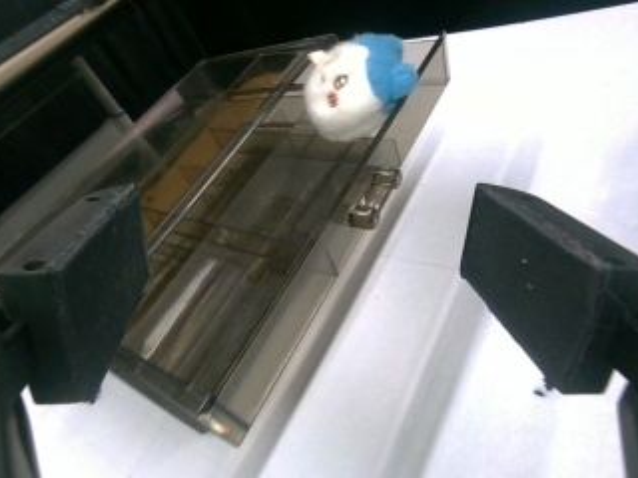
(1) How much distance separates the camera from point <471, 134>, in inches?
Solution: 12.9 in
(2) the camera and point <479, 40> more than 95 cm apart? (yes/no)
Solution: no
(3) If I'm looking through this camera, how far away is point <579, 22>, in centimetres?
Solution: 37.4 cm
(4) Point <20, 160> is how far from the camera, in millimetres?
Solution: 1410 mm
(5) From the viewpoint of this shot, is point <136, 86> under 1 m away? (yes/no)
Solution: no
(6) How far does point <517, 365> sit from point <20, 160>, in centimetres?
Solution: 167.8 cm
